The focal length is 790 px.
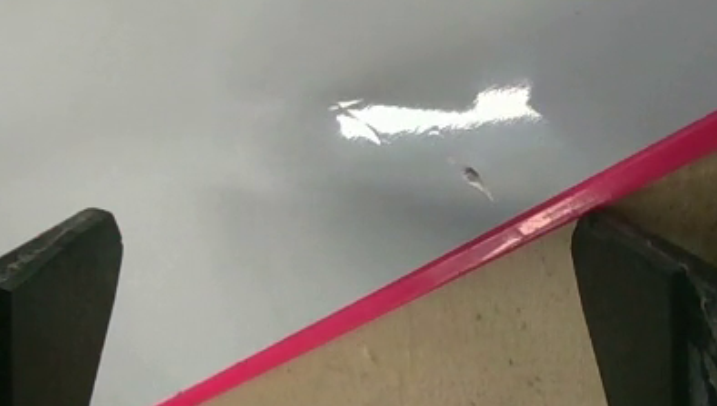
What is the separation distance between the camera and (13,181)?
22.7cm

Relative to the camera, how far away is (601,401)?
0.172 m

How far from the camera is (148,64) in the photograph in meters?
0.179

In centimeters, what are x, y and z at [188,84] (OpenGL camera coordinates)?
(-3.8, 2.7, -17.7)

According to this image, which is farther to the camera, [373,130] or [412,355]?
[412,355]

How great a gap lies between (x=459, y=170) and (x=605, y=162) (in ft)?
0.094

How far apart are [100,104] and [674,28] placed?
0.133 metres

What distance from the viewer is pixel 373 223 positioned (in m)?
0.173

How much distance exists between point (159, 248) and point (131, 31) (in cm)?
6.1

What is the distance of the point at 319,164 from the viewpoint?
0.172 m

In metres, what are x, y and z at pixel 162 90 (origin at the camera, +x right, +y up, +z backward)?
(-0.045, 0.026, -0.182)

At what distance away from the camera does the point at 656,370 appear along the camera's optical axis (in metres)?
0.114

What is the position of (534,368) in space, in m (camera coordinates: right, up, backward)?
(0.038, -0.036, -0.176)

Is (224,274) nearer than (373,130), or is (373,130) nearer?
(373,130)

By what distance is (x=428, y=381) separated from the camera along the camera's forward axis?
0.632 feet

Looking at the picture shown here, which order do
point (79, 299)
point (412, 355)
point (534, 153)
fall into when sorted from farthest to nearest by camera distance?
point (412, 355) > point (534, 153) > point (79, 299)

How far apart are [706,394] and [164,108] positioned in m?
0.131

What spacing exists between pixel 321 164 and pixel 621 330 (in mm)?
72

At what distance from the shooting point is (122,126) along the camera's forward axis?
19.4 cm

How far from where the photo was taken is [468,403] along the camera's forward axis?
19.1 centimetres

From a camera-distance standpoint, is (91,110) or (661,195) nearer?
(661,195)

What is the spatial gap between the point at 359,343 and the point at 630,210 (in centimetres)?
7.9

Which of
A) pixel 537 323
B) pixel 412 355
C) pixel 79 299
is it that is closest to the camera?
pixel 79 299
